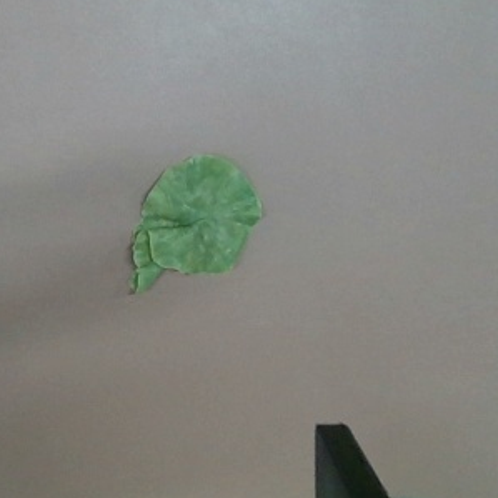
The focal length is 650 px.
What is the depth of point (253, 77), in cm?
58.1
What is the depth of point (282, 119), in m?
0.588
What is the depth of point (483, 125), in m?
0.594
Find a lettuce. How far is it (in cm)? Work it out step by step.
Position in the image: (199, 220)
Endpoints: (134, 232), (260, 202)
Span in pixels = √((260 - 134)² + (232 - 202)²) = 130 px
Physical span ≈ 12.1 cm
Depth = focal length × physical span / span in pixels = 650 × 12.1 / 130 = 60.5 cm
